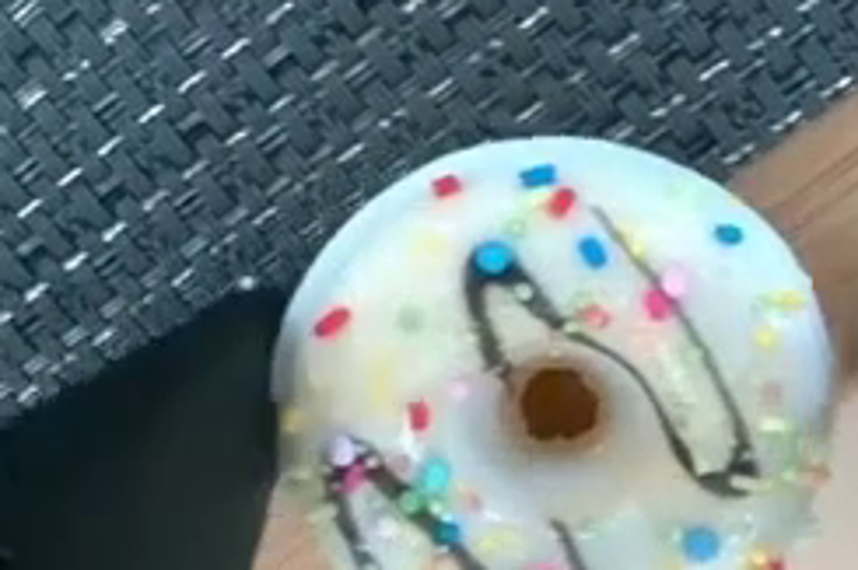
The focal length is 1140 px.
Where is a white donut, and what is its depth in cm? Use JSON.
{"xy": [558, 351], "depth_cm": 8.8}
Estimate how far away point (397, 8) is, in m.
0.10
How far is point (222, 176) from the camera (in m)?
0.11
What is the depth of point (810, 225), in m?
0.10
